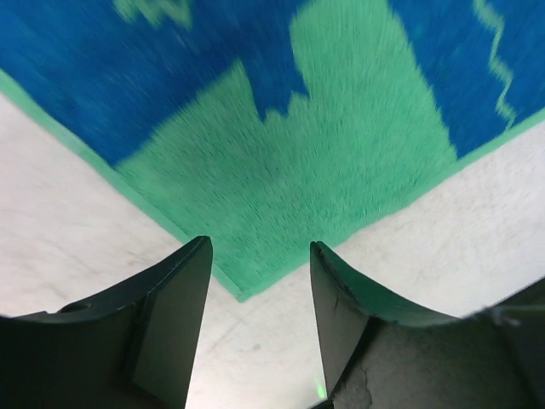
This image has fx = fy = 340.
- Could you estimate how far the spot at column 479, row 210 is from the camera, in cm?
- It's roughly 23.3 cm from the lens.
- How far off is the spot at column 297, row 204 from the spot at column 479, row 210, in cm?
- About 13.6 cm, straight-line.
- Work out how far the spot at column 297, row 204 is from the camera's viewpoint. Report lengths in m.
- That's 0.197 m.
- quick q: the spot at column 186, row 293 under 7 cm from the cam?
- no
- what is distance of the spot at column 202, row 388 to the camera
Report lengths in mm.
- Approximately 293 mm.
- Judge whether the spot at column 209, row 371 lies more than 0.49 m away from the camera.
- no
